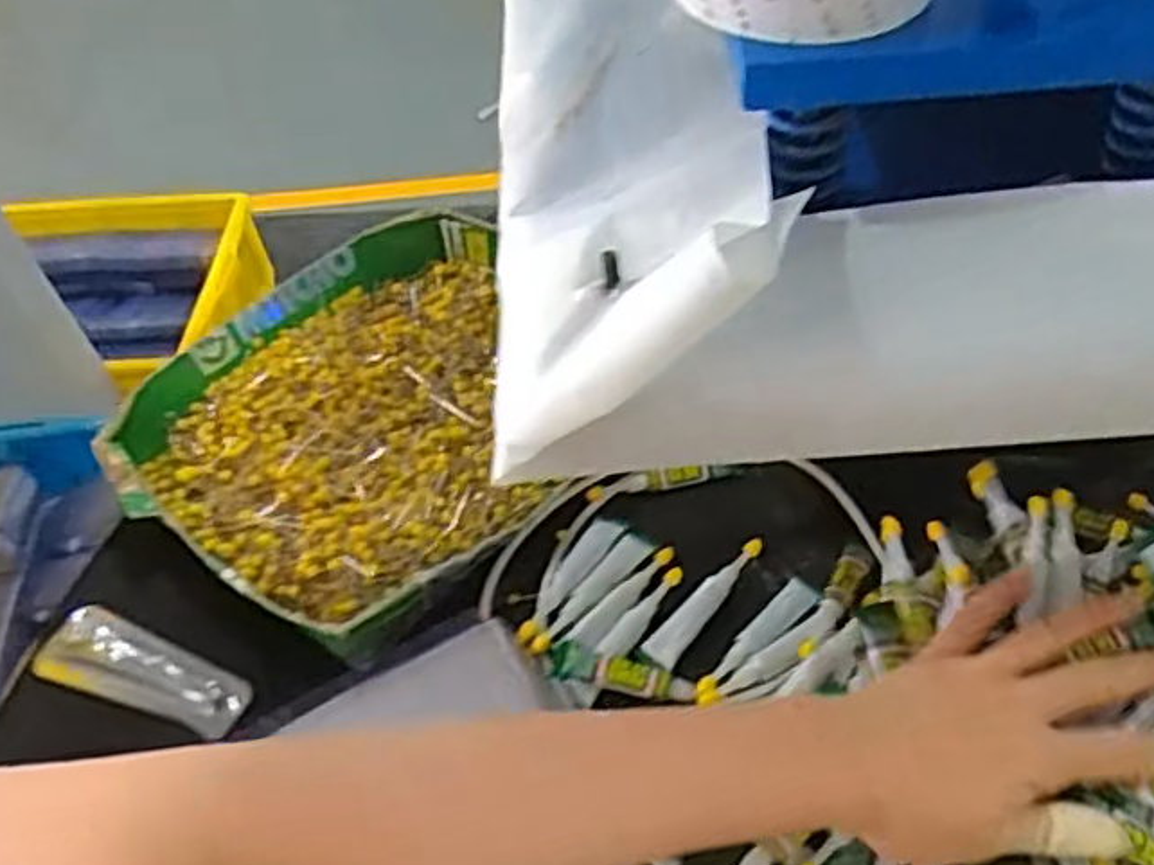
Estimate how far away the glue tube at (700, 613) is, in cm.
47.6
